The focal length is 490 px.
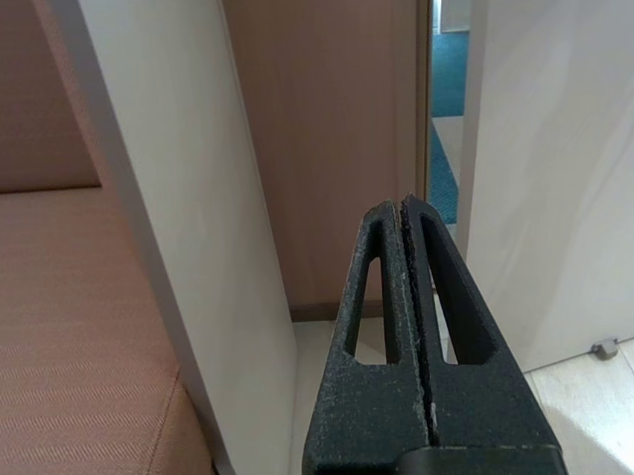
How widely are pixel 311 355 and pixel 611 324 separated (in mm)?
595

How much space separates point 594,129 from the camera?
0.609m

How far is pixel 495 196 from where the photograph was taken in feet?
2.122

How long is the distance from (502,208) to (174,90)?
1.481ft

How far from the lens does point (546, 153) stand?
2.035 ft

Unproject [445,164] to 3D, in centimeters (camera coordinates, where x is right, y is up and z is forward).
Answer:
(45.0, 25.7, 165.2)

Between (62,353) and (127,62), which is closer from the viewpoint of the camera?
(127,62)

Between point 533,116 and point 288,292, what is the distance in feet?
2.182

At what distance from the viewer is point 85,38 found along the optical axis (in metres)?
0.320

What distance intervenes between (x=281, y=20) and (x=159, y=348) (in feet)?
1.712

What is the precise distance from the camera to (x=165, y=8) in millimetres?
449

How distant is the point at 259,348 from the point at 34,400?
0.288 meters

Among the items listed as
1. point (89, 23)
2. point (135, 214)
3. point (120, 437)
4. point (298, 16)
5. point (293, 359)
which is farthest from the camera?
point (293, 359)

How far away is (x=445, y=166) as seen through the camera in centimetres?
165.2

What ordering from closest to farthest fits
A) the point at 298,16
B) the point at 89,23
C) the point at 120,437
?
the point at 89,23, the point at 120,437, the point at 298,16

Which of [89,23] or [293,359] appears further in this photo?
[293,359]

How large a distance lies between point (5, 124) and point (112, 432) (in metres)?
0.588

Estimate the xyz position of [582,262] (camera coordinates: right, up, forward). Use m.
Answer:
(0.436, -0.041, 0.756)

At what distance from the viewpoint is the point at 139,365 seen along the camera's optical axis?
50.1 cm

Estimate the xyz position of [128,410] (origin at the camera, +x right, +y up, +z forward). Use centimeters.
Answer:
(-17.5, -16.1, 46.2)

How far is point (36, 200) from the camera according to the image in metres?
0.820

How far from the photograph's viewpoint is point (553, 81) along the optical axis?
0.560 meters

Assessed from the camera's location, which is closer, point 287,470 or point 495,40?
point 495,40
